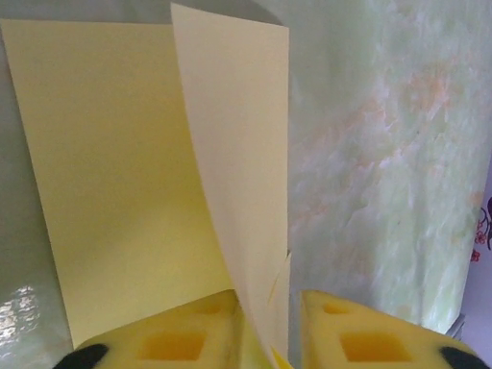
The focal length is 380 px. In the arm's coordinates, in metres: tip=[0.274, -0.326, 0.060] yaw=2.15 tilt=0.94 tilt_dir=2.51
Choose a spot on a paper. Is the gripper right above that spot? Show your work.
Paper: pixel (137, 254)
Where the gripper would land: (164, 239)
Gap right in the image ~ -0.010 m
Gap up in the image ~ -0.002 m
Image right, in the arm's axes = (cos(yaw), sin(yaw)) = (cos(2.15), sin(2.15)) = (-0.547, 0.837)
Image up, in the arm's axes = (-sin(yaw), cos(yaw)) = (-0.837, -0.547)
Move = gap right * image right + gap up * image up = -0.010 * (-0.547, 0.837) + (-0.002) * (-0.837, -0.547) = (0.007, -0.007) m
Goal = tip + move = (0.274, -0.326) + (0.007, -0.007) = (0.281, -0.333) m
Distance to move = sqrt(0.007**2 + (-0.007)**2) = 0.010 m
Lined up (within 0.02 m)? 0.010 < 0.02, so yes
